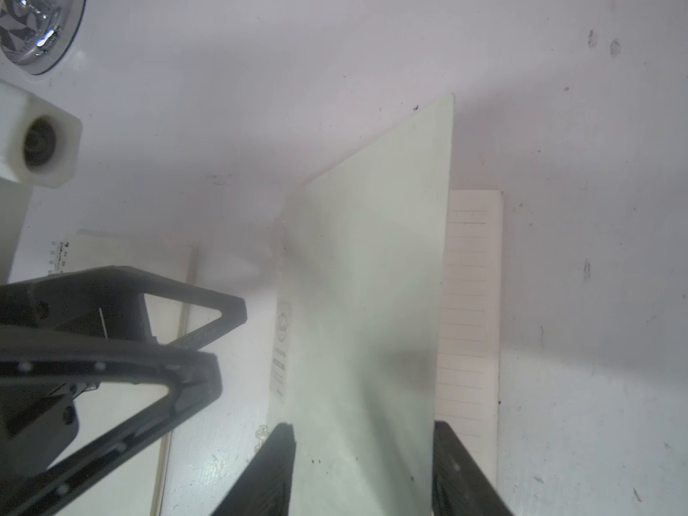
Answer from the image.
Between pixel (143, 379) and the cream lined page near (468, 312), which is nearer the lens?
pixel (143, 379)
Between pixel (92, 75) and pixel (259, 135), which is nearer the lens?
pixel (259, 135)
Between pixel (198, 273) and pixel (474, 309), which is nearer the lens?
pixel (474, 309)
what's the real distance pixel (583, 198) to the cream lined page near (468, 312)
~79 mm
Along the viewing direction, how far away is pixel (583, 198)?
~157 mm
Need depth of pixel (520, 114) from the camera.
~169 mm
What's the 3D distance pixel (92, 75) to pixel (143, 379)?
~394 mm
